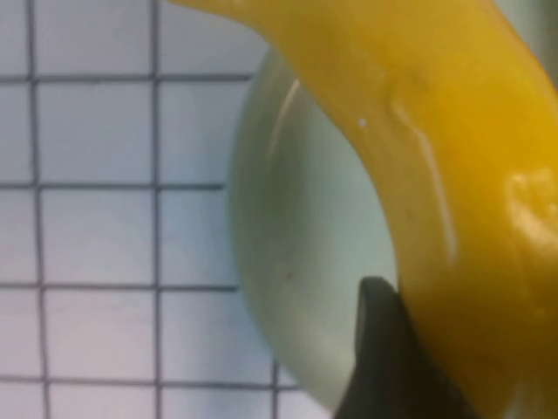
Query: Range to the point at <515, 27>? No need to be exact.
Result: 19 cm
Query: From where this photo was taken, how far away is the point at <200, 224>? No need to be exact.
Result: 22 cm
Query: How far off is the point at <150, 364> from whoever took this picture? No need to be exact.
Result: 22 cm
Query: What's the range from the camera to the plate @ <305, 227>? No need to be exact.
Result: 21 cm
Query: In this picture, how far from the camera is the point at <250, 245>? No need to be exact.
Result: 20 cm
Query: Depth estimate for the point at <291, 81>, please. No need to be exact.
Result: 20 cm
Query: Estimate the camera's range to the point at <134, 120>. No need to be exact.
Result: 21 cm
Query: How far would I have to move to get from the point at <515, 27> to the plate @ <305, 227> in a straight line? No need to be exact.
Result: 10 cm
